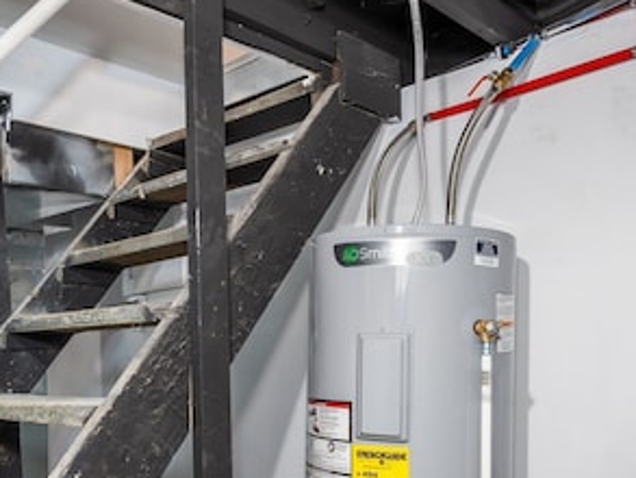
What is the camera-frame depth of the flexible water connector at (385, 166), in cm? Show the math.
Opposite edges: (410, 121), (366, 226)
Physical span across the line of sight ≈ 34.5 cm
Span in pixels = √((410 − 366)² + (226 − 121)²) = 114 px
Focal length ≈ 610 px
Depth = focal length × physical span / span in pixels = 610 × 34.5 / 114 = 184.6 cm
